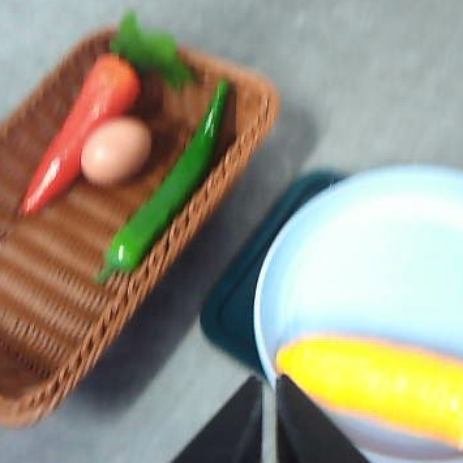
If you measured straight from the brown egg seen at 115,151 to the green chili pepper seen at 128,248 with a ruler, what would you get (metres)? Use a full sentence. In the real scene, the brown egg seen at 115,151 and the green chili pepper seen at 128,248 are separated by 0.085 meters, point to point.
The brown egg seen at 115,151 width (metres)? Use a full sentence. The brown egg seen at 115,151 is approximately 0.049 meters in width.
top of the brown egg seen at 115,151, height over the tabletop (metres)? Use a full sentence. Measured up from the tabletop, the highest point of the brown egg seen at 115,151 is at 0.061 meters.
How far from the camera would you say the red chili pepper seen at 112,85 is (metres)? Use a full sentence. The distance from the camera to the red chili pepper seen at 112,85 comes out to 0.462 meters.
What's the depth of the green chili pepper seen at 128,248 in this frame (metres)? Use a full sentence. The picture puts the green chili pepper seen at 128,248 at a depth of 0.404 meters.
